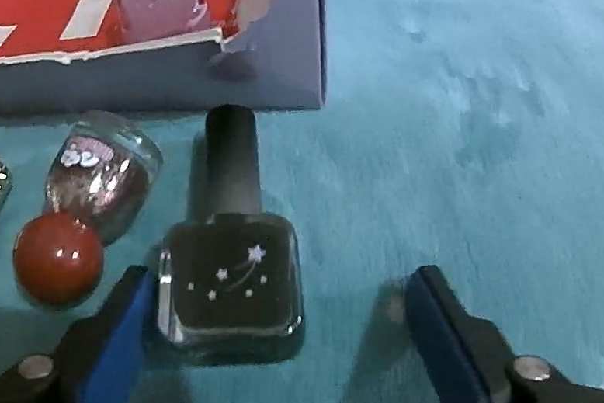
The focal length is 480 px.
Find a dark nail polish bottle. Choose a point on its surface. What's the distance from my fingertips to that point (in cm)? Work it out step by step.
Where the fingertips would meet: pixel (283, 283), depth ≈ 12.9 cm
Dark nail polish bottle: pixel (229, 273), depth ≈ 10.9 cm
Ahead = object depth − fingertip depth = 10.9 − 12.9 = -2.0 cm
Right of the fingertips ≈ -1.3 cm
Down from the fingertips ≈ -0.8 cm
Straight-line distance = √(ahead² + right² + down²) = √((-2.0)² + (-1.3)² + (-0.8)²) = 2.5 cm
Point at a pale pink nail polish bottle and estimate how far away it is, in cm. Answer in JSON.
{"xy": [160, 4], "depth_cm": 17.6}
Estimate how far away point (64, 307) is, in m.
0.124
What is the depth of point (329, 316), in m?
0.119
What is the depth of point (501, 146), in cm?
14.9
